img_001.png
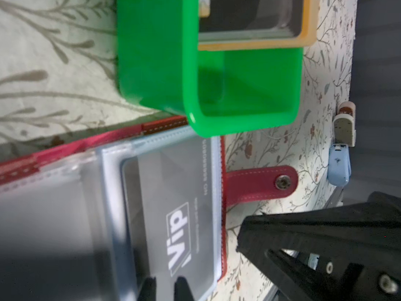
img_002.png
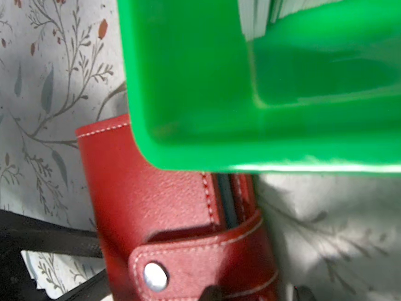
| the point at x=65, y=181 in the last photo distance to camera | 0.211 metres |
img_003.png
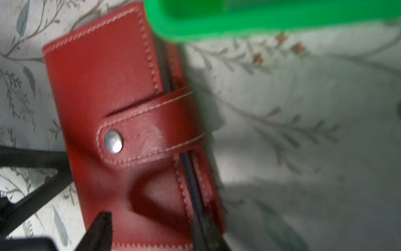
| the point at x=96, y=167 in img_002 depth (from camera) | 0.130 metres |
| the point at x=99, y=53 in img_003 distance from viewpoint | 0.095 metres |
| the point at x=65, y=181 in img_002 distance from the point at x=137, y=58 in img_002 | 0.156 metres |
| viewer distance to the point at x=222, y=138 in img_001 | 0.148 metres |
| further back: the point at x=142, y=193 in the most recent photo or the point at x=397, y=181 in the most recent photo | the point at x=142, y=193 in the most recent photo |
